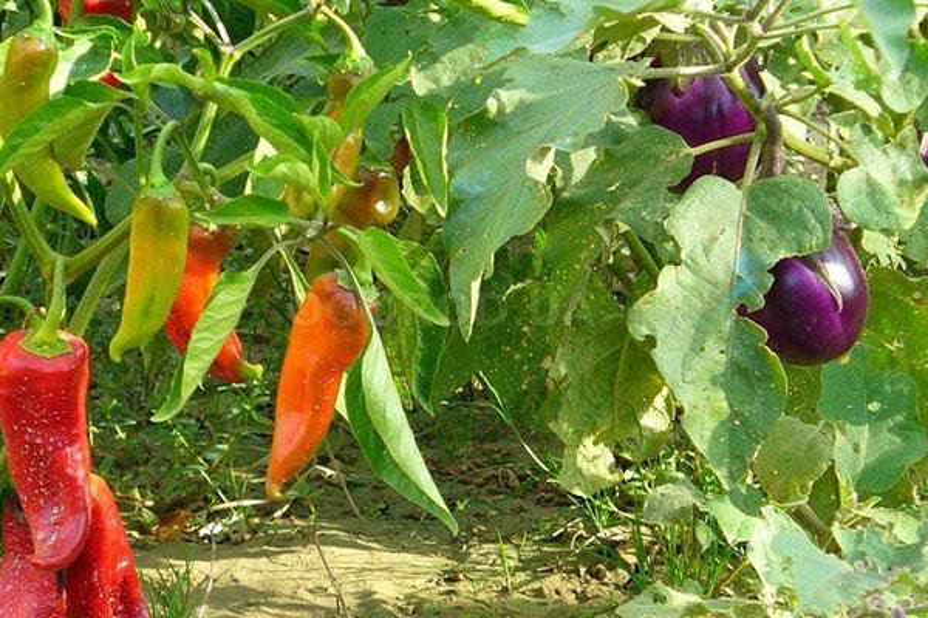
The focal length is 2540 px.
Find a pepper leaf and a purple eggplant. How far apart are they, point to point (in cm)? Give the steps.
Pepper leaf: at (390, 433), depth: about 130.7 cm
Purple eggplant: at (815, 305), depth: about 139.4 cm
Gap in the image plane: about 24.0 cm
Depth gap = 139.4 - 130.7 = 8.7 cm
Straight-line distance = sqrt(gap in the image plane^2 + depth gap^2) = sqrt(24.0^2 + 8.7^2) = 25.5 cm
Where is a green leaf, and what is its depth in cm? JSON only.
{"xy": [710, 303], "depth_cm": 136.8}
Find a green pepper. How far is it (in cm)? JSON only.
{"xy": [153, 255], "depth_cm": 133.4}
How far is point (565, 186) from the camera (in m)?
1.491
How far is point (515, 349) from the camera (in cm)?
168.4
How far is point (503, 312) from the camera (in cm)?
166.4
